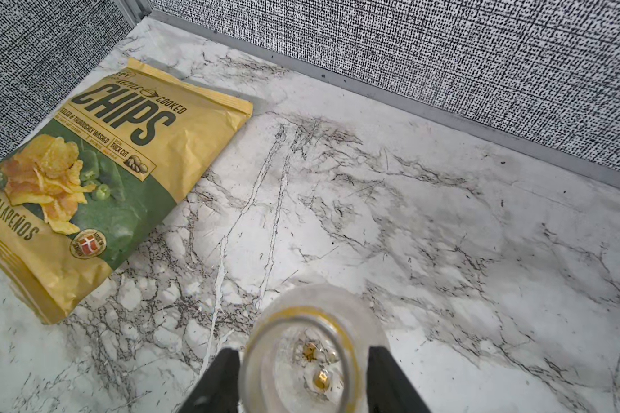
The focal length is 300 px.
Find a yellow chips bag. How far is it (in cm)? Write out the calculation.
Position in the image: (62, 211)
Opposite edges: (54, 115), (157, 224)
Size in the image = sqrt((157 - 54)**2 + (224 - 115)**2) = 150 px
True size ~ 15.3 cm
Distance from the camera = focal length * true size / size in the image = 300 * 15.3 / 150 = 30.6 cm
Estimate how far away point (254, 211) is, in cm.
34.6
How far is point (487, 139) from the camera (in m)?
0.37
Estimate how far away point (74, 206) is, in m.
0.29
